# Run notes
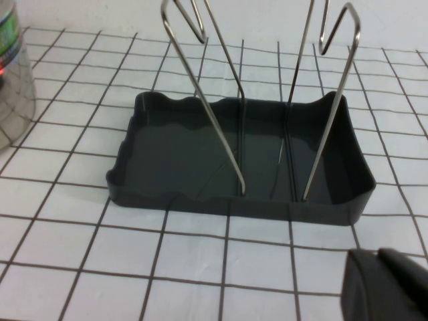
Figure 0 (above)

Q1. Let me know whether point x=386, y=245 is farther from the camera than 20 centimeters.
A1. yes

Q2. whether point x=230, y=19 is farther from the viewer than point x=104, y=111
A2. yes

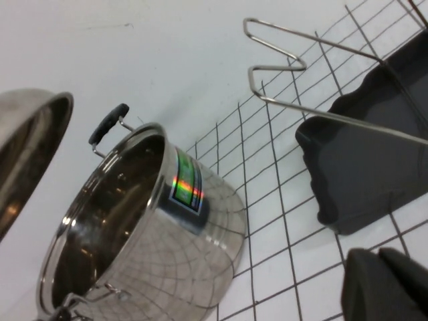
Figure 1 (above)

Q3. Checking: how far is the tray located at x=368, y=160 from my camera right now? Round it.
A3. 35 centimeters

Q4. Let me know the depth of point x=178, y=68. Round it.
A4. 59 centimeters

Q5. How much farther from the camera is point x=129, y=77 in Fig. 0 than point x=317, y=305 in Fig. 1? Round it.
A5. 16 centimeters

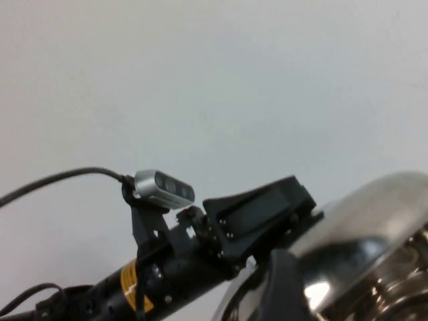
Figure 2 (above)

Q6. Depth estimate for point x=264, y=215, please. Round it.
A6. 27 centimeters

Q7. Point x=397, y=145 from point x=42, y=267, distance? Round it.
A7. 113 centimeters

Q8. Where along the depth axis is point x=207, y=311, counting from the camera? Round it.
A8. 83 centimeters

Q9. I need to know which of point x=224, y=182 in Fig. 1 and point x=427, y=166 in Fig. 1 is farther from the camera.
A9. point x=224, y=182 in Fig. 1

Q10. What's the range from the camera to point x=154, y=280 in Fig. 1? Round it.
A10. 35 centimeters

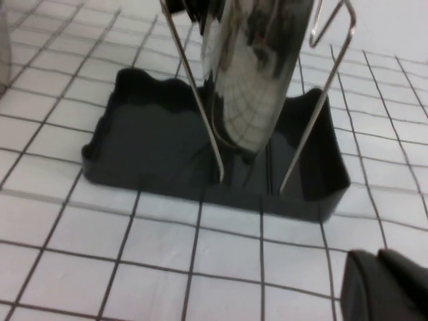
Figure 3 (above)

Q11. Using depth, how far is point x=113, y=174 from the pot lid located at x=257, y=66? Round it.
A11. 13 centimeters

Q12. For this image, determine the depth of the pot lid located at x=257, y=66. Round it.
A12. 22 centimeters

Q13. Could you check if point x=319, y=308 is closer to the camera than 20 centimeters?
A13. no

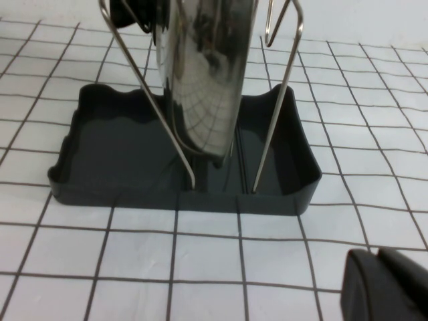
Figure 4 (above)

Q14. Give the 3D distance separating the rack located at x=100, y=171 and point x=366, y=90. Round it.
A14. 32 centimeters

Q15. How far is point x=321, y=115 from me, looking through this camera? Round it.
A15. 43 centimeters

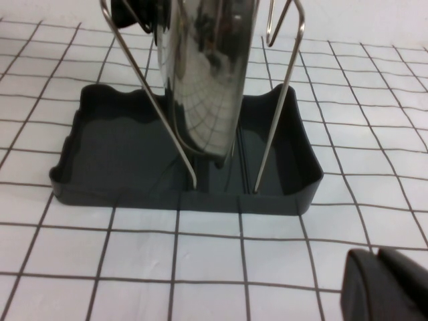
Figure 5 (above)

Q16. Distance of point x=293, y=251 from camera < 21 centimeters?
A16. no

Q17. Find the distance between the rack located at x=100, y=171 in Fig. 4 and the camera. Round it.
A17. 33 centimeters

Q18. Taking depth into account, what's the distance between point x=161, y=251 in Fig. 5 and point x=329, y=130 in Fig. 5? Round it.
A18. 23 centimeters

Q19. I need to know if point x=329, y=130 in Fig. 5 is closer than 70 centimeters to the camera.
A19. yes

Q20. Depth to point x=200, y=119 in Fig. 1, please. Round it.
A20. 64 centimeters

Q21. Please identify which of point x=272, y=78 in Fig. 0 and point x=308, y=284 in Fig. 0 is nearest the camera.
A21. point x=308, y=284 in Fig. 0

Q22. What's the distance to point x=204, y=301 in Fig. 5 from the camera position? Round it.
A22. 25 centimeters

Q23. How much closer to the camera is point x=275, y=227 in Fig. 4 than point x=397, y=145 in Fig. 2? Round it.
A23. 27 centimeters

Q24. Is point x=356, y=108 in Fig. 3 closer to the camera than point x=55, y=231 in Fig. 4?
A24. no

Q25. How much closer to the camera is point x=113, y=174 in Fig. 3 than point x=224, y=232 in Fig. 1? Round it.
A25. 11 centimeters

